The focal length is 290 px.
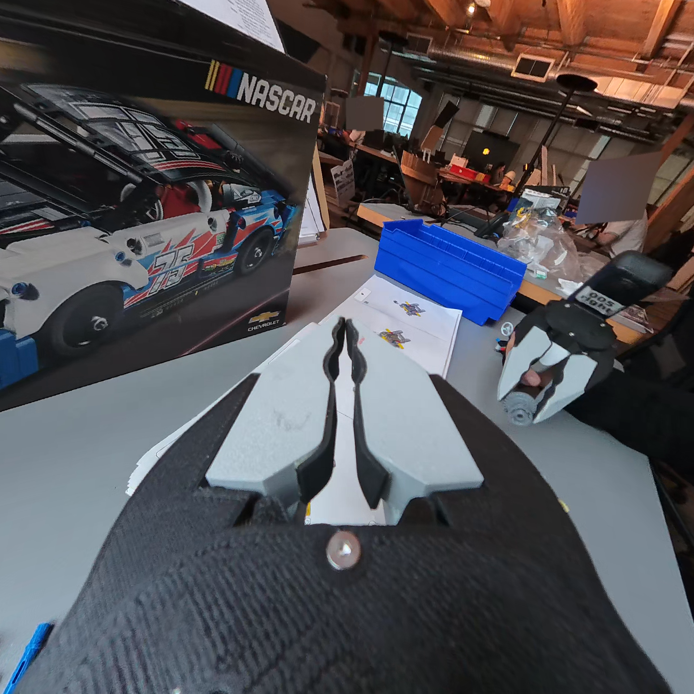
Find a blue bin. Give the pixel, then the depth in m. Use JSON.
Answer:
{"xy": [450, 262], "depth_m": 0.554}

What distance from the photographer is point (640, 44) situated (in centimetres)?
436.8

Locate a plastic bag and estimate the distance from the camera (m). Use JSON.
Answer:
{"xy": [537, 240], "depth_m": 0.728}

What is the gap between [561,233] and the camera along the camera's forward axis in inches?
28.96

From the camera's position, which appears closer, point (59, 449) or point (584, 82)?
point (59, 449)

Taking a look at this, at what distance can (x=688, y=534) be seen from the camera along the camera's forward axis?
42.30 inches

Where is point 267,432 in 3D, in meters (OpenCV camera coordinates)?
(-0.021, 0.022, 0.076)

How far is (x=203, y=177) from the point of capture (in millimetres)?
229

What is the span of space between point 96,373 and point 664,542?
555mm

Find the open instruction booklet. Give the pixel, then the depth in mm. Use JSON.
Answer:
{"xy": [413, 326], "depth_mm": 491}

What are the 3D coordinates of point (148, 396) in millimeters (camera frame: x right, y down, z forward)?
(-176, 44, 259)

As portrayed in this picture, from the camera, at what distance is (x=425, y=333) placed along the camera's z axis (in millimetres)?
481

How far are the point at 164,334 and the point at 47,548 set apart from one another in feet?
0.555

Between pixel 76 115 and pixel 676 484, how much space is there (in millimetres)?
2190

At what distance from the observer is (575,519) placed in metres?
0.279

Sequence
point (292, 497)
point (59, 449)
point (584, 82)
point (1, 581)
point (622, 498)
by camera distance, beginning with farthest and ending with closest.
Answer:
1. point (584, 82)
2. point (622, 498)
3. point (59, 449)
4. point (1, 581)
5. point (292, 497)

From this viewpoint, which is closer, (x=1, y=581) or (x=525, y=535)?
(x=525, y=535)

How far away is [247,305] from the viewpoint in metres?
0.333

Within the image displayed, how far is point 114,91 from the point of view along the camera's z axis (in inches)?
6.63

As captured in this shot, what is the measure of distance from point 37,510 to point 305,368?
21.4 cm
